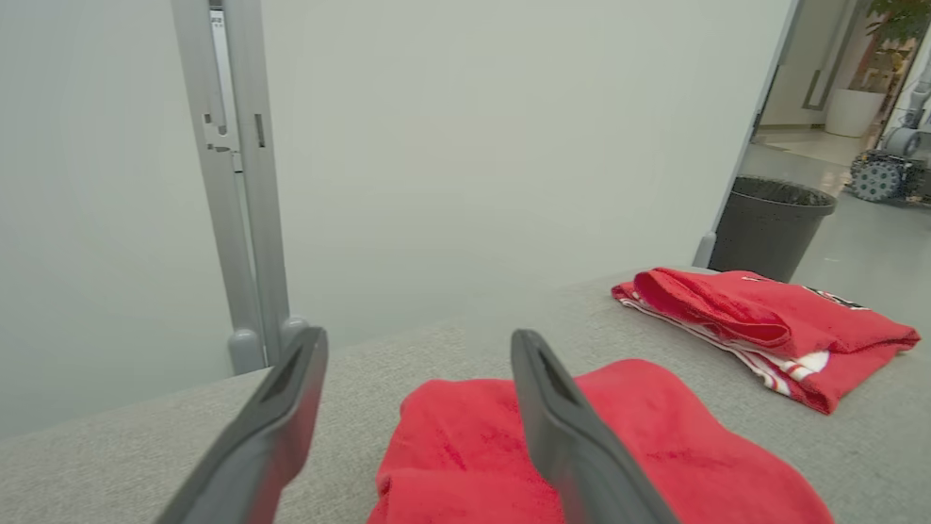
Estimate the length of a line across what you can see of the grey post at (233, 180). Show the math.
Actual size ≈ 7.9 cm
Edges: (204, 185), (275, 173)
Size in the image = √((275 - 204)² + (185 - 173)²) = 72 px
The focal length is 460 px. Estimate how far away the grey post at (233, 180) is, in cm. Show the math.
Depth = focal length · actual size / size in the image = 460 · 7.9 / 72 = 50.5 cm
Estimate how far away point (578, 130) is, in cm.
72.3
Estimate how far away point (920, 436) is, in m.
0.315
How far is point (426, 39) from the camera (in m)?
0.549
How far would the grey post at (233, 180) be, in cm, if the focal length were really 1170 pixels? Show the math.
Depth = focal length · actual size / size in the image = 1170 · 7.9 / 72 = 128.4 cm
